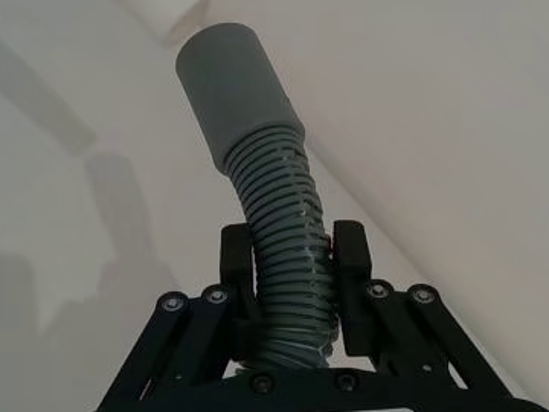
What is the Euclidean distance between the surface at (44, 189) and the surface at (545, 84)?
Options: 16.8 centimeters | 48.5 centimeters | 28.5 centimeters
28.5 centimeters
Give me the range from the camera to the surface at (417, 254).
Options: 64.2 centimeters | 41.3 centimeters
41.3 centimeters
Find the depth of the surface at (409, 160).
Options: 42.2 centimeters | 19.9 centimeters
42.2 centimeters
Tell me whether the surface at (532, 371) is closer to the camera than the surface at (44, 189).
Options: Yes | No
No
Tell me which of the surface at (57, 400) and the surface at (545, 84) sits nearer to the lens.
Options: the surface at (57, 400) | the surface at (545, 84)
the surface at (57, 400)
